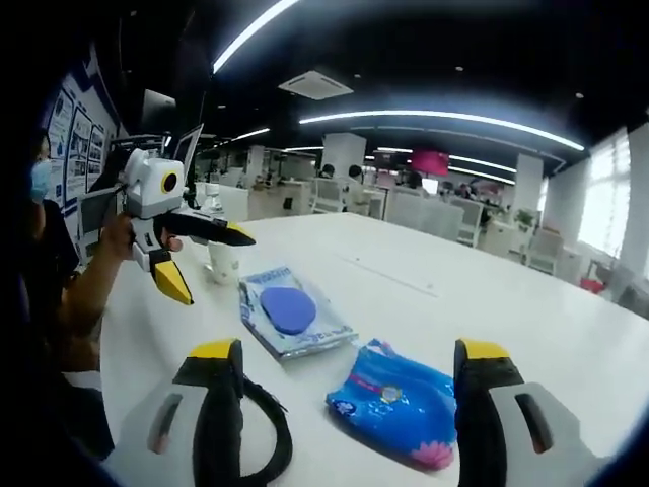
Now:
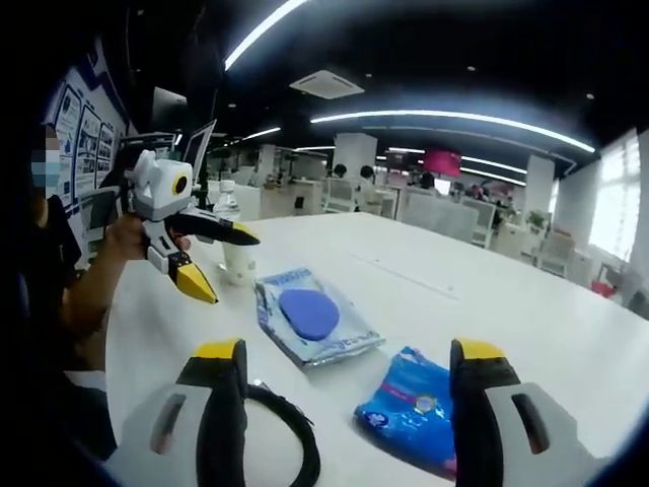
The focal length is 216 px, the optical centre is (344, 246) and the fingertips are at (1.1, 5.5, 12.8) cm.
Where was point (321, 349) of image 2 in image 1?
[296, 342]
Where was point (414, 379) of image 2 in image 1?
[380, 371]
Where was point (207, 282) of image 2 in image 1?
[183, 281]
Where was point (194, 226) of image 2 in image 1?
[187, 226]
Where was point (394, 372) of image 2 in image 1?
[361, 363]
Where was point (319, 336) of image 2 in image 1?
[296, 330]
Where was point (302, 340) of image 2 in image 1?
[280, 334]
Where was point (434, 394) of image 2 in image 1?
[400, 385]
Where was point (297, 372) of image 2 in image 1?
[274, 364]
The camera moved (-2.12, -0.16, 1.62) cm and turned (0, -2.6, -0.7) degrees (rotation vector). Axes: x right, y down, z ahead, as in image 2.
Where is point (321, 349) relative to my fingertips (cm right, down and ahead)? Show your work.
In image 1: (296, 342)
Lens distortion: too large to triangulate
Depth ≈ 22.3 cm
Right of the camera ≈ -2.6 cm
Down from the camera ≈ 11.6 cm
Offset = (right, down, depth) - fingertips = (-2.6, 11.6, 22.3) - (1.1, 5.5, 12.8) = (-3.7, 6.1, 9.5) cm
Is that point where the fingertips would close? no
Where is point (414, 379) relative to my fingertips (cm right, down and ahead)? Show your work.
In image 1: (380, 371)
Lens distortion: too large to triangulate
Depth ≈ 15.2 cm
Right of the camera ≈ 6.0 cm
Down from the camera ≈ 11.4 cm
Offset = (right, down, depth) - fingertips = (6.0, 11.4, 15.2) - (1.1, 5.5, 12.8) = (4.9, 5.9, 2.4) cm
Is that point where the fingertips would close? no
